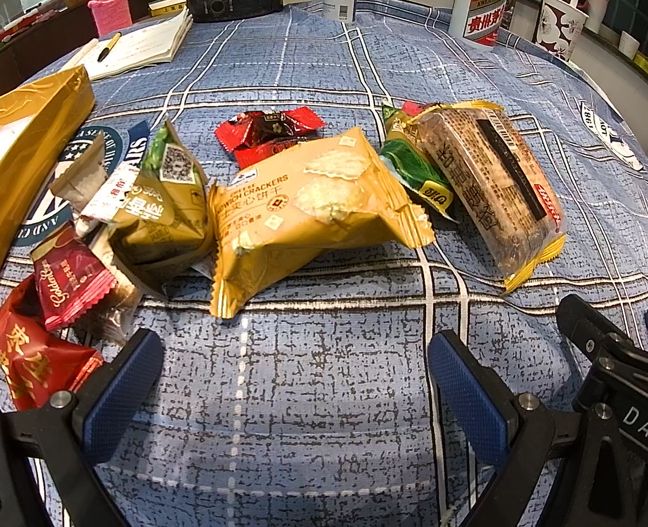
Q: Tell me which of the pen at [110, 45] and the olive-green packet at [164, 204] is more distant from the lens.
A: the pen
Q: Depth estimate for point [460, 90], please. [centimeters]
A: 23.5cm
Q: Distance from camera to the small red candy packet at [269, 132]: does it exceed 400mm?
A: no
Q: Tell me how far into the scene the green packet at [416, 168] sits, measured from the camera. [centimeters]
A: 13.9cm
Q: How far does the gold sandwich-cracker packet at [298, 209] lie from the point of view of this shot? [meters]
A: 0.100m
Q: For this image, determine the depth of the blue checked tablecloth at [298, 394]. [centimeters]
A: 10.2cm
